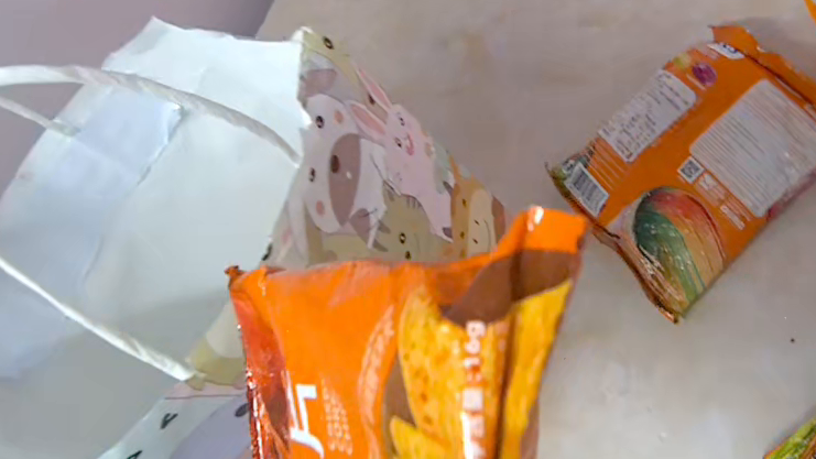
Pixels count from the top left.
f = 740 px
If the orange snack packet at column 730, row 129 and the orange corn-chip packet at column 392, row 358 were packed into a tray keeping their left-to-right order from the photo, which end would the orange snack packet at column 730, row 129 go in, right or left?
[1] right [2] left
[1] right
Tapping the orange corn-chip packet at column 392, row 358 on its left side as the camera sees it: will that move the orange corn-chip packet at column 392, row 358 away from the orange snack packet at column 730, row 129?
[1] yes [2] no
[2] no
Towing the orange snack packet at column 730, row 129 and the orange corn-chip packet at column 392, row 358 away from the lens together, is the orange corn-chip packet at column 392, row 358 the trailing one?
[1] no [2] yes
[2] yes
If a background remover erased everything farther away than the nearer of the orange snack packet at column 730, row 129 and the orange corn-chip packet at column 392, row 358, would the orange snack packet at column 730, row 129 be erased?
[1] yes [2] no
[1] yes
